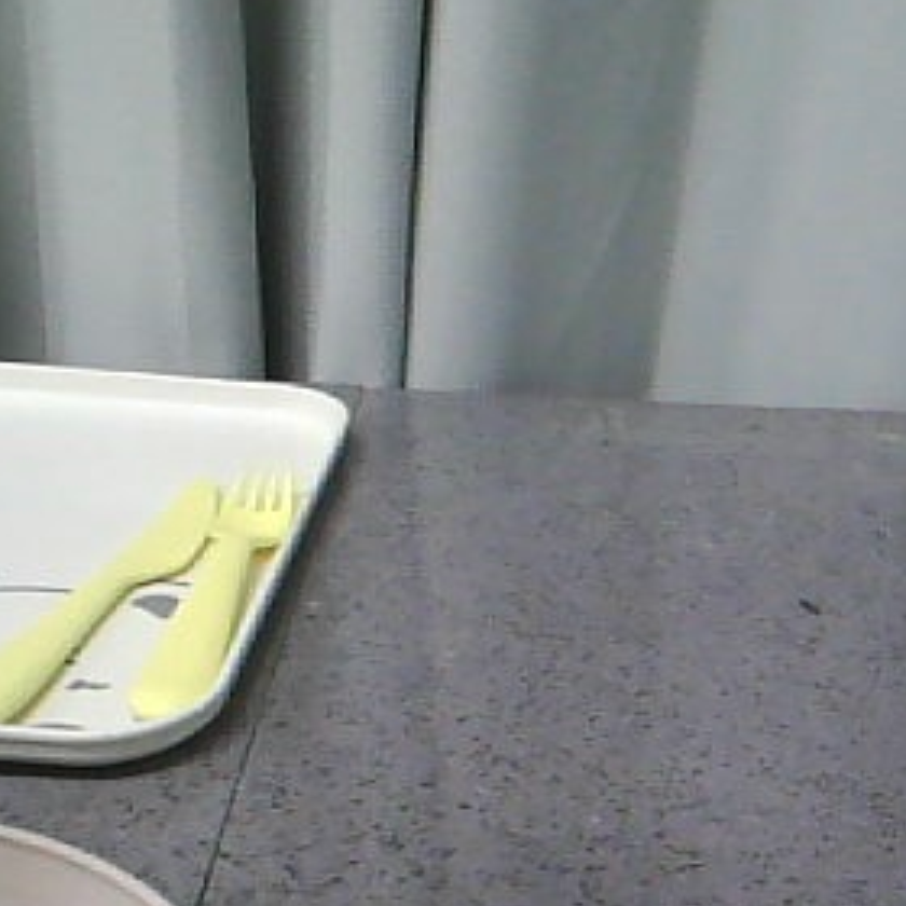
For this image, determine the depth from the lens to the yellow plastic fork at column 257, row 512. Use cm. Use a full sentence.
The depth at the yellow plastic fork at column 257, row 512 is 54.5 cm.
